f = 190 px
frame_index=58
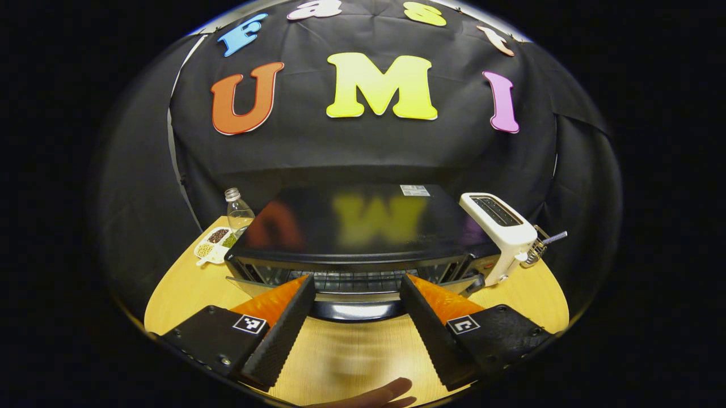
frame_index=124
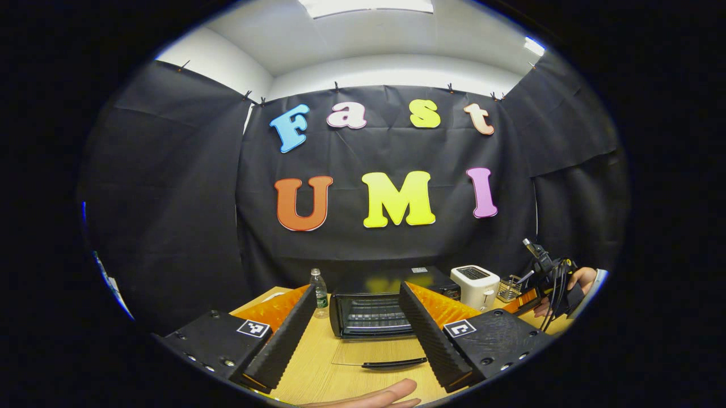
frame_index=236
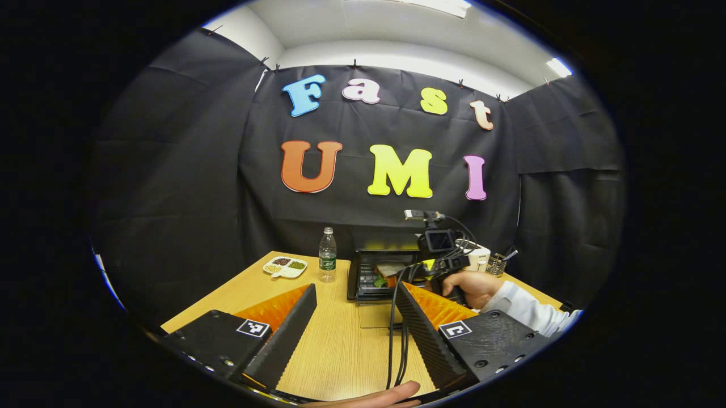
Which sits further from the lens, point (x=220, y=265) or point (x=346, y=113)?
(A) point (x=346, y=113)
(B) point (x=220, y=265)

(A) point (x=346, y=113)

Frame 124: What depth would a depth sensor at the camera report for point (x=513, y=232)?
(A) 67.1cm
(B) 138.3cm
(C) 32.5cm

(A) 67.1cm

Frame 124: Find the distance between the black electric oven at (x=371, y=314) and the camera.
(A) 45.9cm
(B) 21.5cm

(A) 45.9cm

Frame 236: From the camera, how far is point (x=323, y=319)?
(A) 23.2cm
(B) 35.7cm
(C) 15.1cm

(B) 35.7cm

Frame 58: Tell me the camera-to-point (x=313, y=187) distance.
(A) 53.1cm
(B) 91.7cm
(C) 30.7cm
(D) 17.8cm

(C) 30.7cm

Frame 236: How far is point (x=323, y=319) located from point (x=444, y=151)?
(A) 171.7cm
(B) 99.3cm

(B) 99.3cm

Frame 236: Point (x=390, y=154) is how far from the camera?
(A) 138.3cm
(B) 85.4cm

(B) 85.4cm

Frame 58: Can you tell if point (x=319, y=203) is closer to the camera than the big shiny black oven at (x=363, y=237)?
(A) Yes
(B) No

(B) No

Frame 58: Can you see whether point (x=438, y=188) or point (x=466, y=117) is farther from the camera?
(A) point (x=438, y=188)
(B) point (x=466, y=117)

(B) point (x=466, y=117)

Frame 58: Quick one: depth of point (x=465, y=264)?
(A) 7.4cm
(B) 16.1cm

(B) 16.1cm

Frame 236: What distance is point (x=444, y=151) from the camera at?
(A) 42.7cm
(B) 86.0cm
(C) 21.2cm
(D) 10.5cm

(B) 86.0cm

